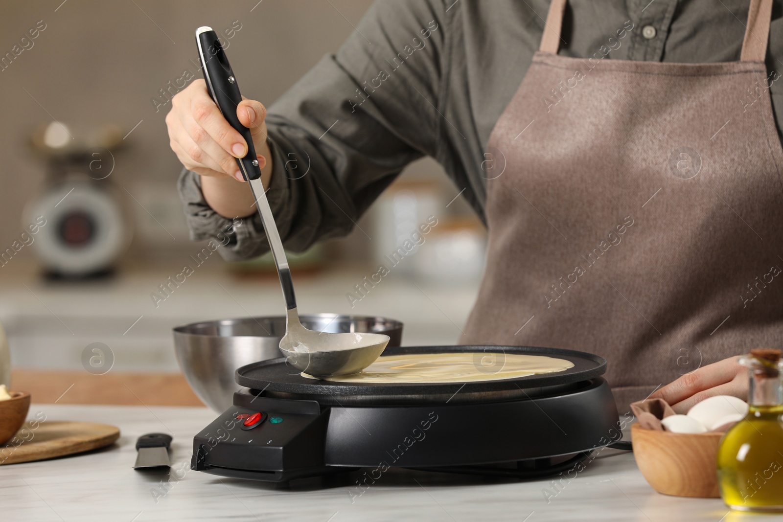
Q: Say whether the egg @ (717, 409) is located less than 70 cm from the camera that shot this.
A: No.
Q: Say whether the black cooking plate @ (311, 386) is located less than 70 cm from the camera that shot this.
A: No.
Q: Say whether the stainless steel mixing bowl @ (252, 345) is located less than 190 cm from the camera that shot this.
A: Yes.
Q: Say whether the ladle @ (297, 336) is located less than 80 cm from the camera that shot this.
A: No.
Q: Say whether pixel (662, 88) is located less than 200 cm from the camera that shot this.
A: Yes.
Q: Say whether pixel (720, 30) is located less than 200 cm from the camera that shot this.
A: Yes.
